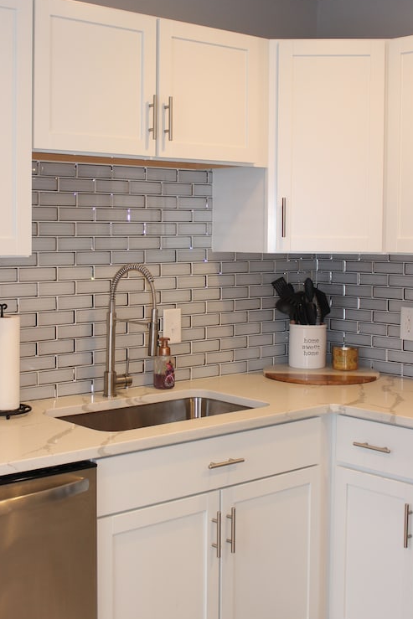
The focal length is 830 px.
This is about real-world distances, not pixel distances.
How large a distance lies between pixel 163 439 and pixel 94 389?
26.0 inches

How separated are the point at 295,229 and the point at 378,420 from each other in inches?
30.3

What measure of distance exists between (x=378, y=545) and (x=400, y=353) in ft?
2.90

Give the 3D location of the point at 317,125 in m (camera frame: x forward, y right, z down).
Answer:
(3.01, 0.40, -0.67)

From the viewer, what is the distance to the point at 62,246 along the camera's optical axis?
2.82 metres

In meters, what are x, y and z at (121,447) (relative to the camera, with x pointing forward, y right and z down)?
(2.25, -0.23, 0.38)

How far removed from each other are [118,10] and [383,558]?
77.4 inches

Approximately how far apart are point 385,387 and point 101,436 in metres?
1.30

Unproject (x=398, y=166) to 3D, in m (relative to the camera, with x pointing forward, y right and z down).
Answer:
(2.99, 0.69, -0.52)

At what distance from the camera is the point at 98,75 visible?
2.49m

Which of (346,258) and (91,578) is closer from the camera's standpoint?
(91,578)

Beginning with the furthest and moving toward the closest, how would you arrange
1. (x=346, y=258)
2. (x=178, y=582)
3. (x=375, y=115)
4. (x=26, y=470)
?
1. (x=346, y=258)
2. (x=375, y=115)
3. (x=178, y=582)
4. (x=26, y=470)

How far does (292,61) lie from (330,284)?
1.06 metres

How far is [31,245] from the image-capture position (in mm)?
2506

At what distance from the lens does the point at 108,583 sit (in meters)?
2.27

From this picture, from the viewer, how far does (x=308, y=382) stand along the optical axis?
3.18 metres

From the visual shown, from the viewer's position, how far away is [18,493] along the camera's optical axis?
2.05 metres

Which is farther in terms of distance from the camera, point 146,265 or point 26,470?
point 146,265

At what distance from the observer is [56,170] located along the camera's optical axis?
277 centimetres

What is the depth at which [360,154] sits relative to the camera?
9.90 ft

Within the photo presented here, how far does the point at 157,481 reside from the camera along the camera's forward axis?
2372 millimetres

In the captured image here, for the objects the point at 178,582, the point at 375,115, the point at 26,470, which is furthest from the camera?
the point at 375,115
